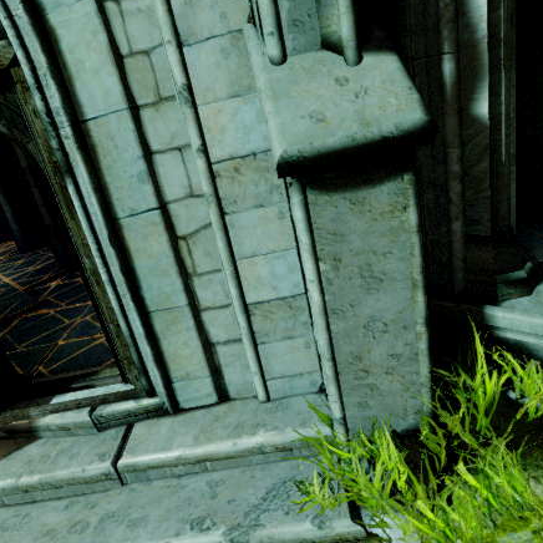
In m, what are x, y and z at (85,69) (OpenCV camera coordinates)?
(-1.12, -1.21, 2.24)

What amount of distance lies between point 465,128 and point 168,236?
76.7 inches

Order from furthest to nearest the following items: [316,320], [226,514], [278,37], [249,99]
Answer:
[226,514] > [249,99] > [316,320] > [278,37]

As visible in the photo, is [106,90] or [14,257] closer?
[106,90]

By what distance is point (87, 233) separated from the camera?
2641 millimetres

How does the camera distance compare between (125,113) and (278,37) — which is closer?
(278,37)

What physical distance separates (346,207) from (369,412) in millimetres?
1265

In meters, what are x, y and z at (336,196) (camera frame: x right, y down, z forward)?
(0.31, -0.37, 1.94)

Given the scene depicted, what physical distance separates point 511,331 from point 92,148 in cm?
282

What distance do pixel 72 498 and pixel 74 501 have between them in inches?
1.3

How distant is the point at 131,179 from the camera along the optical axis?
2508 mm

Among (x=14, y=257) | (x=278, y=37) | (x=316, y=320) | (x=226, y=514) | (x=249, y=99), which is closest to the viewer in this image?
(x=278, y=37)

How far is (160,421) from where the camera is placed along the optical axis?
320 cm

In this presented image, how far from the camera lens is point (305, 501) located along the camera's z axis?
236 cm

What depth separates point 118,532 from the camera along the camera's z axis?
8.44 ft

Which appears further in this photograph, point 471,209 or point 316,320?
point 471,209

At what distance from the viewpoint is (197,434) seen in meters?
2.99

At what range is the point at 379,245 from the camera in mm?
2050

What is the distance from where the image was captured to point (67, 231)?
2769 mm

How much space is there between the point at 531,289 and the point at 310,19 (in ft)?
6.64

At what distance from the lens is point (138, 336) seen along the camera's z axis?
116 inches

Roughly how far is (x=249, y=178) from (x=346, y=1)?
1.09 metres

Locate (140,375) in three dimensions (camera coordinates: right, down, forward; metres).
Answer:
(-1.05, 0.82, 3.12)
